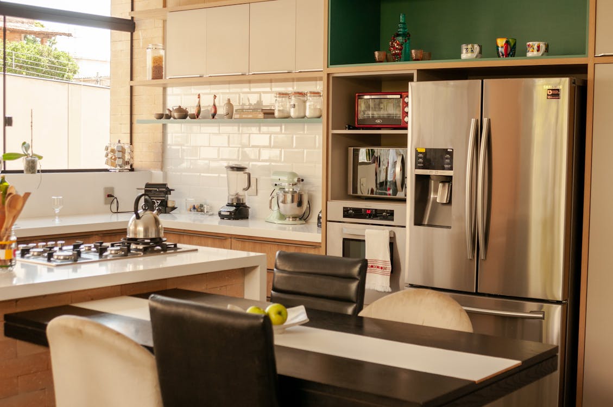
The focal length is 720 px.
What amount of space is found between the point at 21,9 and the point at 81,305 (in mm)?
3637

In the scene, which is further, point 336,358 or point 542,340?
point 542,340

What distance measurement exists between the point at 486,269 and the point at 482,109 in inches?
34.3

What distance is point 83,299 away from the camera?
2.77 meters

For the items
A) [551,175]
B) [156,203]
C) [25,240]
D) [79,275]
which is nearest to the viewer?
[79,275]

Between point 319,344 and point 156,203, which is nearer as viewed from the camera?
point 319,344

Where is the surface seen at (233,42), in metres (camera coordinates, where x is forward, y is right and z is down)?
(5.32, -0.54, -1.19)

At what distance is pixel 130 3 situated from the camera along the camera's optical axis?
6230mm

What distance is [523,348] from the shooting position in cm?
216

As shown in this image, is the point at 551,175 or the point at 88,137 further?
the point at 88,137

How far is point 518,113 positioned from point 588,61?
44cm

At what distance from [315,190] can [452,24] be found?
150cm

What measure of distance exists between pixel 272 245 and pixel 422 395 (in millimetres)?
3173

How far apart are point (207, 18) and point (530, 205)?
2903 millimetres

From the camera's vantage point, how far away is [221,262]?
3.20m

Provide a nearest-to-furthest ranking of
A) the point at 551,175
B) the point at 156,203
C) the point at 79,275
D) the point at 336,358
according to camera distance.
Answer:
the point at 336,358 < the point at 79,275 < the point at 551,175 < the point at 156,203

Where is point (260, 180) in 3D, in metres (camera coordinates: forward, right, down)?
(5.62, -0.36, -0.18)

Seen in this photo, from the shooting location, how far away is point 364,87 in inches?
195

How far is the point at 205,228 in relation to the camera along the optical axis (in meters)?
5.08

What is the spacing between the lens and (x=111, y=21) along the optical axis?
20.2 ft

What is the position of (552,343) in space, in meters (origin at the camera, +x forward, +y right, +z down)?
(3.77, 1.28, 0.73)

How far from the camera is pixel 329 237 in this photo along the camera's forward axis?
456cm

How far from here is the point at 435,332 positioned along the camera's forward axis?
2.38m
